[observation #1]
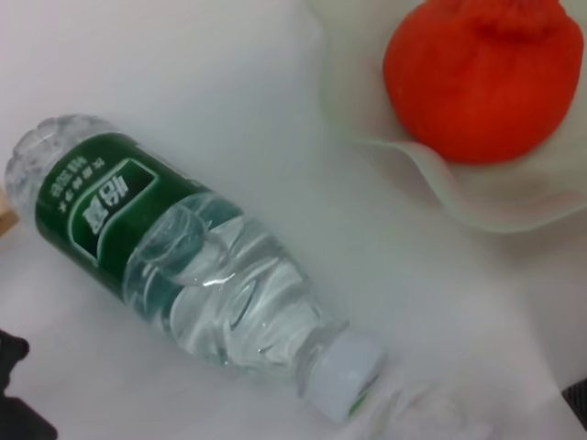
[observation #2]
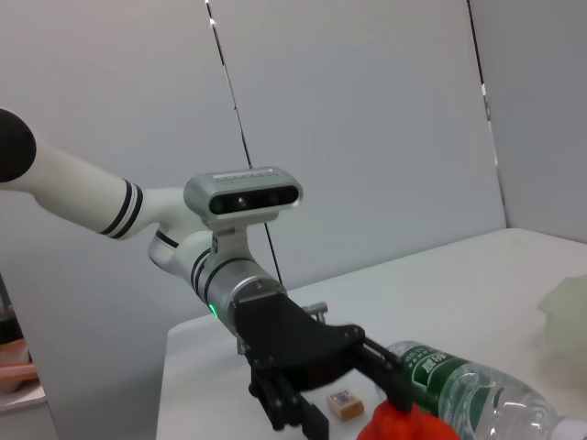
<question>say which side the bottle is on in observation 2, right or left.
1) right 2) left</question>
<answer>1)</answer>
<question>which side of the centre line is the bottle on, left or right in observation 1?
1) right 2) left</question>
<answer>2)</answer>
